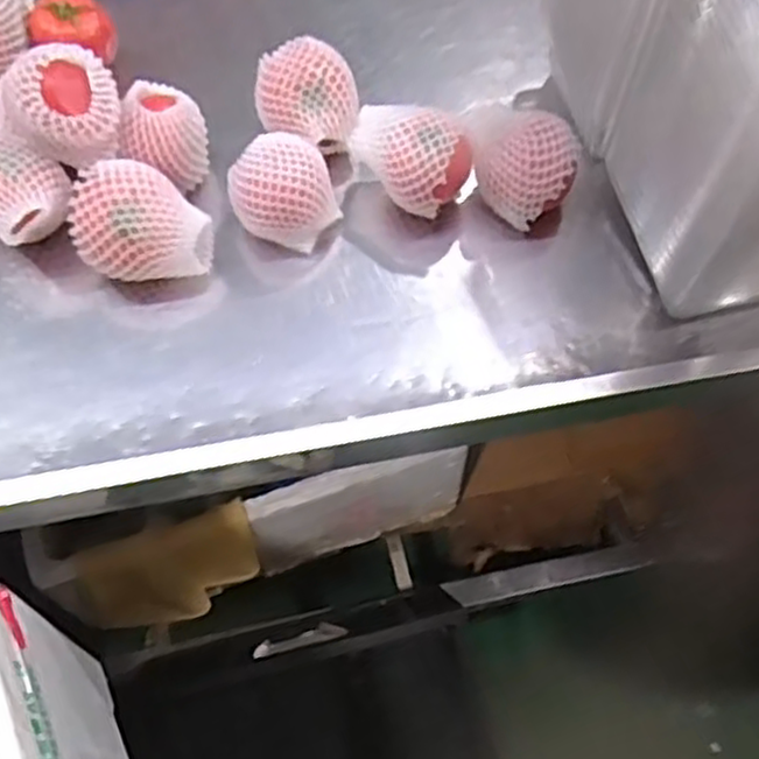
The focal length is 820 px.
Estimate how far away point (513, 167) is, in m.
0.674
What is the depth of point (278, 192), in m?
0.649
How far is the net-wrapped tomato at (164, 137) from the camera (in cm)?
68.8
